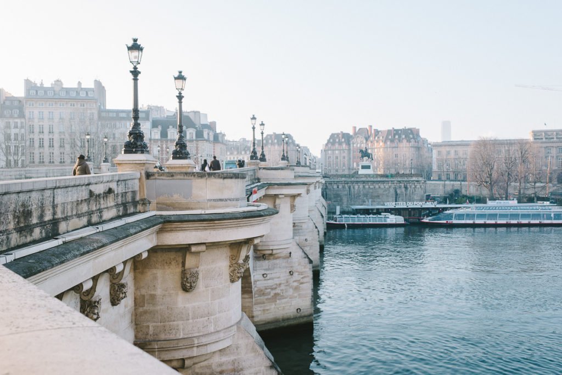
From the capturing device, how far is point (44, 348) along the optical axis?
7.64 feet

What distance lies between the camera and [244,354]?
12.5 metres

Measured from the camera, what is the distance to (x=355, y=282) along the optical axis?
3600 centimetres

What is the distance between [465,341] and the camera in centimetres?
2394

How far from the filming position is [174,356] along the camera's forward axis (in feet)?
35.4

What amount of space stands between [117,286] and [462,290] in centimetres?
2773

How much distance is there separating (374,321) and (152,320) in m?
17.9

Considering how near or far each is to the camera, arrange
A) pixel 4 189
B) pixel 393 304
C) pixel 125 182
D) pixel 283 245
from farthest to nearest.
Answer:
pixel 393 304 > pixel 283 245 > pixel 125 182 > pixel 4 189

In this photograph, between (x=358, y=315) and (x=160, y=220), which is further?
(x=358, y=315)

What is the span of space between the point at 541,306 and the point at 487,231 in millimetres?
38898

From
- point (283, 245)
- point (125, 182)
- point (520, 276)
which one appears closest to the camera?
point (125, 182)

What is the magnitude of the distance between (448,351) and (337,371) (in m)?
4.73

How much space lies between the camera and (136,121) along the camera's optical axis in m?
10.8

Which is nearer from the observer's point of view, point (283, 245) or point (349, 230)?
point (283, 245)

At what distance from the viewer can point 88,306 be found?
786cm

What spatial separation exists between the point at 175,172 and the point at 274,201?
47.7 feet

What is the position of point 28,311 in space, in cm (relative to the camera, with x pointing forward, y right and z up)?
(277, -117, -57)

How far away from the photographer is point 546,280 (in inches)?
1400

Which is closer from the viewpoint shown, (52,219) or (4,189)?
(4,189)

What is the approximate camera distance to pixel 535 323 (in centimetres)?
2617

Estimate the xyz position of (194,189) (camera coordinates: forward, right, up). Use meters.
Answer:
(10.95, -1.58, -0.05)

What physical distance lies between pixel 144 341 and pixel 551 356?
56.2 ft

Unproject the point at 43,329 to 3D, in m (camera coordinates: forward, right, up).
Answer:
(2.53, -1.00, -0.60)
